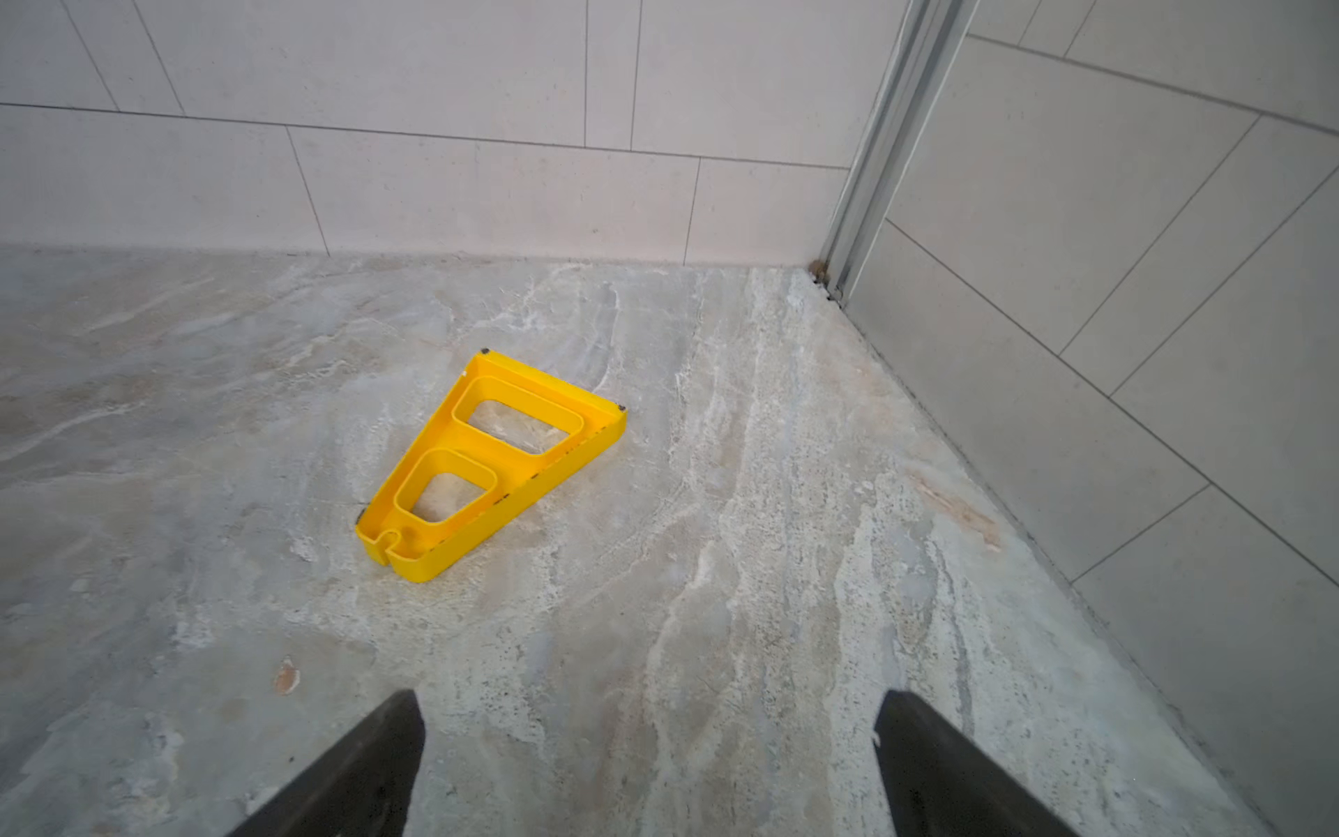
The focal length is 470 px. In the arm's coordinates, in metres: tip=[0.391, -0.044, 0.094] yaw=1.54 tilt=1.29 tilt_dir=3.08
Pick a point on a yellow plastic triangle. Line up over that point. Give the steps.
Yellow plastic triangle: at (492, 463)
Going straight down, the gripper lands at: (625, 816)
Gap right in the picture ≈ -0.074 m
Gap up in the picture ≈ 0.129 m
Picture right, in the arm's axes = (cos(yaw), sin(yaw)) = (cos(1.54), sin(1.54)) = (0.031, 1.000)
Picture up, in the arm's axes = (-sin(yaw), cos(yaw)) = (-1.000, 0.031)
Move = gap right · picture right + gap up · picture up = -0.074 · (0.031, 1.000) + 0.129 · (-1.000, 0.031) = (-0.131, -0.070) m
New position = tip + move = (0.391, -0.044) + (-0.131, -0.070) = (0.260, -0.114) m
Length of the move = √((-0.131)² + (-0.070)²) = 0.149 m
Lined up before the move (within 0.02 m)? 0.149 ≥ 0.02, so no
